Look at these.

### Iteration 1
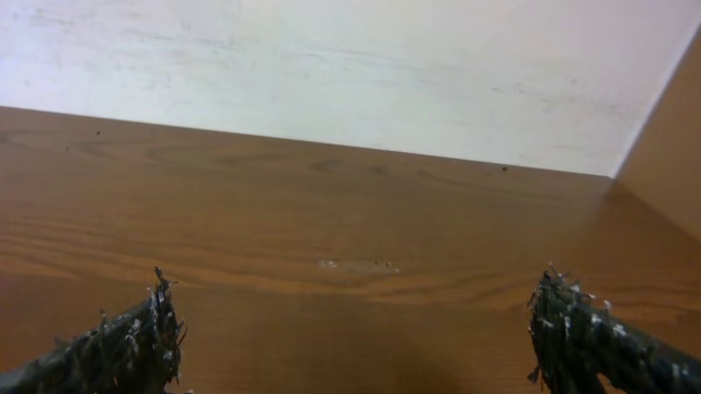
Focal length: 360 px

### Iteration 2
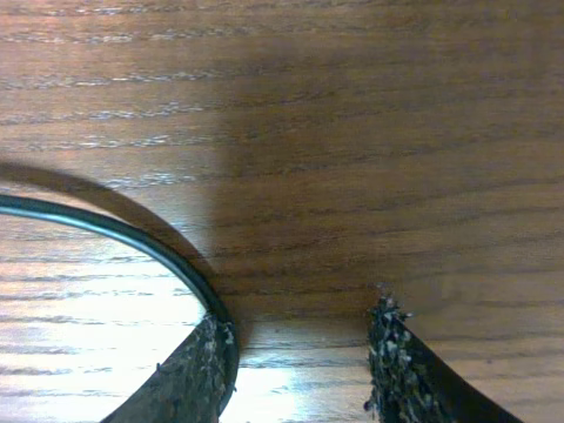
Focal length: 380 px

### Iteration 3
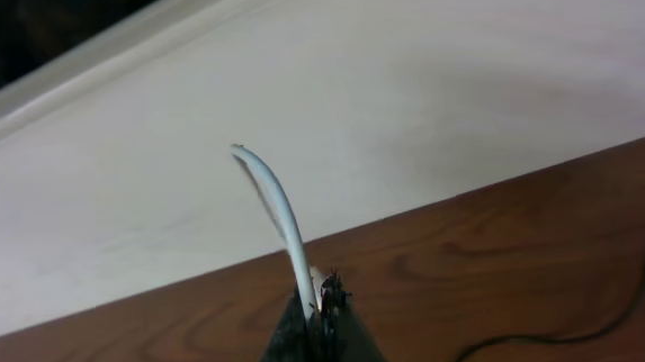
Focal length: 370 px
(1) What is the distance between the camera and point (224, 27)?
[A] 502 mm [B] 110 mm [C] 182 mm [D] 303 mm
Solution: [D]
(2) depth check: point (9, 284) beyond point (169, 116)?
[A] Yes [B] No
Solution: [A]
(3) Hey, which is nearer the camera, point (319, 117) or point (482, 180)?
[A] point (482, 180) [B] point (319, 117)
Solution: [B]
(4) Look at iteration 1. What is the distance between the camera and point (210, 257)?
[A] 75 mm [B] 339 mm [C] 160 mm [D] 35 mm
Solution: [B]
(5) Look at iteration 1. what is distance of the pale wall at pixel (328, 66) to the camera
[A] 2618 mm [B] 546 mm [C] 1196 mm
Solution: [B]
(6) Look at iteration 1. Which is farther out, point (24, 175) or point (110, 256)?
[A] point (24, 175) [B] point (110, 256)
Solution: [A]
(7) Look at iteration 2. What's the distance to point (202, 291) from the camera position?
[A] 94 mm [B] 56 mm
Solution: [A]
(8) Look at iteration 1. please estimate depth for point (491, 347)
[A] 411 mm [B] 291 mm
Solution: [B]
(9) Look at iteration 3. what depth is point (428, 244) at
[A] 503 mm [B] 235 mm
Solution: [A]
